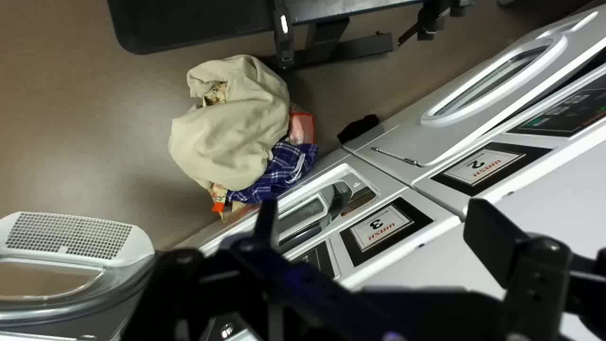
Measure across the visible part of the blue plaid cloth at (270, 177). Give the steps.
Actual span ≈ 31.8 cm
Edges: (245, 202), (306, 144)
Span in pixels = √((306 − 245)² + (202 − 144)²) = 84 px
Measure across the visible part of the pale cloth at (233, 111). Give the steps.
Actual span ≈ 49.5 cm
Edges: (211, 185), (251, 56)
Span in pixels = √((251 − 211)² + (185 − 56)²) = 135 px
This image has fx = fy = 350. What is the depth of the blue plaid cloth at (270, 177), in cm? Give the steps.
Depth = focal length × actual span ÷ span in pixels = 350 × 31.8 ÷ 84 = 132.5 cm
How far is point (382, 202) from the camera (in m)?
0.600
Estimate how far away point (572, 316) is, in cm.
22.8
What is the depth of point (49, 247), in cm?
94.8
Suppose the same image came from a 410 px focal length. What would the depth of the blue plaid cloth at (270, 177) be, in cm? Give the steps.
Depth = focal length × actual span ÷ span in pixels = 410 × 31.8 ÷ 84 = 155.2 cm
